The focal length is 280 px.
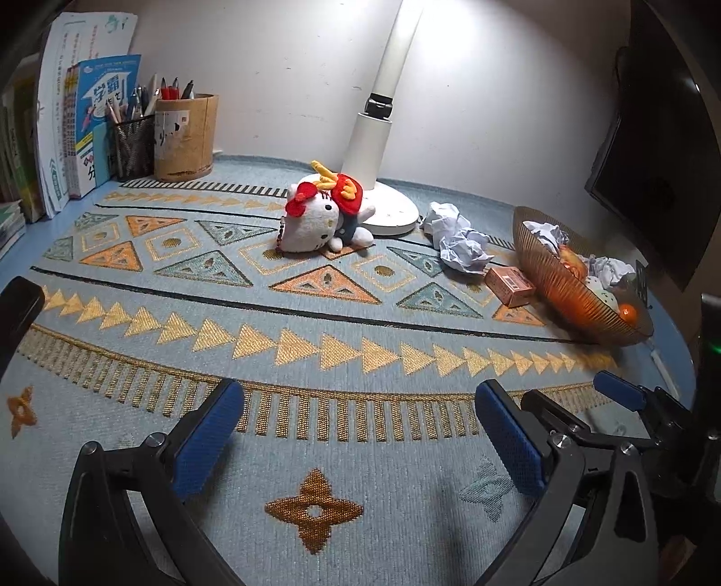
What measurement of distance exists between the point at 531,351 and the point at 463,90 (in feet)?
1.262

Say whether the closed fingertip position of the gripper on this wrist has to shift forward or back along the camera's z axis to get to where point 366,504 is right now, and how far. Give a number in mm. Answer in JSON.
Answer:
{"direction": "back", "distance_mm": 22}

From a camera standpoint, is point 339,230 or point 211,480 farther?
point 339,230

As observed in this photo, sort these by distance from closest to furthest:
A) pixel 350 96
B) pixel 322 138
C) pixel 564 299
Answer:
pixel 564 299 < pixel 350 96 < pixel 322 138

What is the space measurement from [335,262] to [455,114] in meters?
0.326

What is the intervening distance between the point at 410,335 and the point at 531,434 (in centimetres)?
13.7

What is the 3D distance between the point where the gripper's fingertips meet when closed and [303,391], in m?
0.038

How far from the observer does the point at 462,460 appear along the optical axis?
0.135 m

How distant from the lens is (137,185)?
27.6 centimetres

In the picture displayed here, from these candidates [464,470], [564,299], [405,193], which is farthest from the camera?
[405,193]

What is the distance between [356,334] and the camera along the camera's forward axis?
0.622 ft

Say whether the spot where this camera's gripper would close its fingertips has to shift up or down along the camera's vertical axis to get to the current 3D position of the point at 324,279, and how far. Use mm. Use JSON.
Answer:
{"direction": "up", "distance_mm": 52}

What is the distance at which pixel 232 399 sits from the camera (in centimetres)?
9.9

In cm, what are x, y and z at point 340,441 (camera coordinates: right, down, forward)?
(-0.9, 7.3, 13.1)

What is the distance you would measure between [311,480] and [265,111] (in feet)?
1.459

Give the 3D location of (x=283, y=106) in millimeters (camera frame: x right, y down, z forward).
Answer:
(-110, -288, 327)

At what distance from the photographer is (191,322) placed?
6.27 inches

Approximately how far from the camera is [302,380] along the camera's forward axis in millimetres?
153

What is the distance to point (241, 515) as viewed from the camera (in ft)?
0.293

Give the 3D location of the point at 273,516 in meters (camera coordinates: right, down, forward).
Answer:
(-0.038, 0.098, 0.094)

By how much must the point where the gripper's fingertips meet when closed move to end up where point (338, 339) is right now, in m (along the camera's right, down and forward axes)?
(-0.012, -0.009, 0.052)

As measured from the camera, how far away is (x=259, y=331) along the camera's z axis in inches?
6.69

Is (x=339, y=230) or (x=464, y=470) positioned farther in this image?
(x=339, y=230)

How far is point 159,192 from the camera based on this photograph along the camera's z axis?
273 millimetres

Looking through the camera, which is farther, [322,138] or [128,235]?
[322,138]

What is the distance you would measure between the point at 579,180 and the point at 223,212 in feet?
2.126

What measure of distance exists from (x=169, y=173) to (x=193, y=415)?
363 mm
